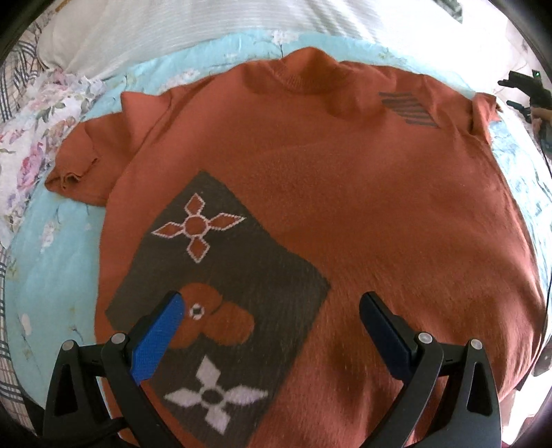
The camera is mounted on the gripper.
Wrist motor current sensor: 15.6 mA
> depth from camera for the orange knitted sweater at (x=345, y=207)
Approximately 17.6 cm.
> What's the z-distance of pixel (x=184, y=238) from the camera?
Approximately 16.7 cm.
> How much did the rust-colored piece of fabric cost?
I can't tell its price from the photo.
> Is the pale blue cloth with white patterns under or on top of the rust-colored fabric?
Under
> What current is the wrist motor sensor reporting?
The wrist motor sensor reports 15.6 mA.
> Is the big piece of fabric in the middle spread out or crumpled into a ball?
It is spread out mostly flat.
